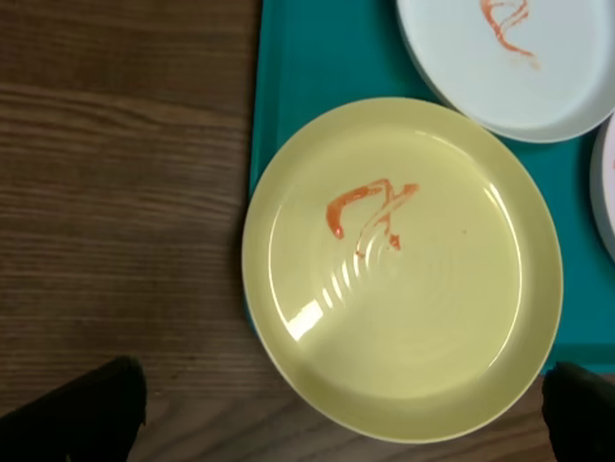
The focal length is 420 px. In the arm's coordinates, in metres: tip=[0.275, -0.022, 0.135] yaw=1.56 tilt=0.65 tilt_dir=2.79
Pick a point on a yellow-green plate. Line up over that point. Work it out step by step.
Yellow-green plate: pixel (401, 257)
Where the gripper would land: (282, 332)
Gap right in the image: about 0.068 m
Gap up in the image: about 0.041 m
Image right, in the arm's axes = (cos(yaw), sin(yaw)) = (cos(1.56), sin(1.56)) = (0.011, 1.000)
Image up, in the arm's axes = (-sin(yaw), cos(yaw)) = (-1.000, 0.011)
Move = gap right * image right + gap up * image up = 0.068 * (0.011, 1.000) + 0.041 * (-1.000, 0.011) = (-0.040, 0.068) m
New position = tip + move = (0.275, -0.022) + (-0.040, 0.068) = (0.235, 0.046) m
Length of the move = sqrt((-0.040)^2 + 0.068^2) = 0.079 m
Lined up before moving (within 0.02 m)? 0.079 >= 0.02, so no
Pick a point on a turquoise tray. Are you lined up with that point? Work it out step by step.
Turquoise tray: pixel (333, 58)
Where the gripper would land: (282, 332)
Gap right in the image: about 0.027 m
Gap up in the image: about 0.163 m
Image right, in the arm's axes = (cos(yaw), sin(yaw)) = (cos(1.56), sin(1.56)) = (0.011, 1.000)
Image up, in the arm's axes = (-sin(yaw), cos(yaw)) = (-1.000, 0.011)
Move = gap right * image right + gap up * image up = 0.027 * (0.011, 1.000) + 0.163 * (-1.000, 0.011) = (-0.163, 0.029) m
New position = tip + move = (0.275, -0.022) + (-0.163, 0.029) = (0.112, 0.007) m
Length of the move = sqrt((-0.163)^2 + 0.029^2) = 0.166 m
Lined up (within 0.02 m)? 0.166 >= 0.02, so no
